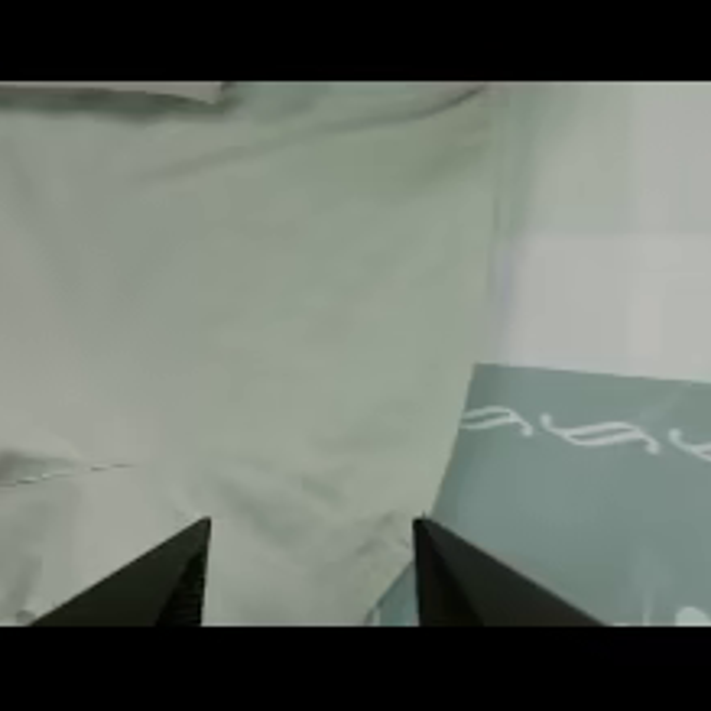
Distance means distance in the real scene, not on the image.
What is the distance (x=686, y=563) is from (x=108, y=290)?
23.8 cm

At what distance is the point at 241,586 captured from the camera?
335mm

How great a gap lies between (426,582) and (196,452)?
0.168 metres

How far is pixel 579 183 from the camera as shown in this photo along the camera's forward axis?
0.716 ft

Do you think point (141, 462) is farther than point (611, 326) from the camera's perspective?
Yes

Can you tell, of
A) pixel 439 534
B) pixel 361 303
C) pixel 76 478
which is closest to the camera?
pixel 439 534

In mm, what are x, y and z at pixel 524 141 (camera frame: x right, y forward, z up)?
(48, 219, 61)

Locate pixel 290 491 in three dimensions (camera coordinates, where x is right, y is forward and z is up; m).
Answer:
(-0.027, 0.307, -0.057)

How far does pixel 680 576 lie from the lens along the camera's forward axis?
249 mm

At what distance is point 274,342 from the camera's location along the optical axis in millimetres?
283

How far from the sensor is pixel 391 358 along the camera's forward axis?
26.5 centimetres

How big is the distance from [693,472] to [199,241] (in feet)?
0.609

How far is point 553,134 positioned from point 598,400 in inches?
3.25

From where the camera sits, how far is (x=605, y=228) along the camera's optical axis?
0.220m

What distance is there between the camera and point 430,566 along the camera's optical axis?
176 mm

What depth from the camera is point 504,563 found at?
0.276 meters

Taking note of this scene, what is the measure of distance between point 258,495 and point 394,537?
0.063 meters

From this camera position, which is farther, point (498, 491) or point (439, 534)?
point (498, 491)

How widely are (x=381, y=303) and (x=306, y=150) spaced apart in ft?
0.184

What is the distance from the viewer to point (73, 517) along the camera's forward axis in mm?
363

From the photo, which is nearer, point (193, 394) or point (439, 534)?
point (439, 534)

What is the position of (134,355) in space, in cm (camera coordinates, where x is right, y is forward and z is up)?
(-9.5, 31.5, 0.0)

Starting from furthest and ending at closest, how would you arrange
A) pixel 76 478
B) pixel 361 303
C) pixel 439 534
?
pixel 76 478, pixel 361 303, pixel 439 534
